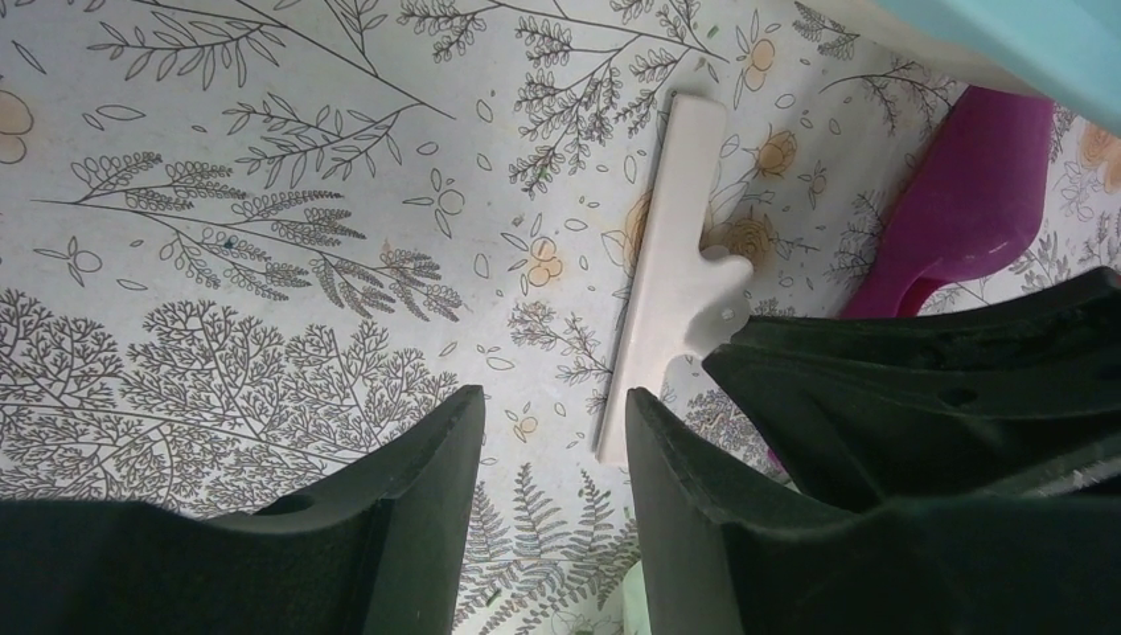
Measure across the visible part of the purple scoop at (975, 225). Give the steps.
Actual span ~ 5.3 cm
Edges: (909, 188), (1021, 252)
Apparent span = sqrt((1021 - 909)**2 + (252 - 188)**2) = 129 px
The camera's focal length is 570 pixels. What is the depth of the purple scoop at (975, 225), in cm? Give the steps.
Depth = focal length * actual span / apparent span = 570 * 5.3 / 129 = 23.4 cm
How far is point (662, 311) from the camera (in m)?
0.22
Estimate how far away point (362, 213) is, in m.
0.17
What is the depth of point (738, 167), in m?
0.22
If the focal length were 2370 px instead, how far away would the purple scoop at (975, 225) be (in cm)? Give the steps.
Depth = focal length * actual span / apparent span = 2370 * 5.3 / 129 = 97.4 cm
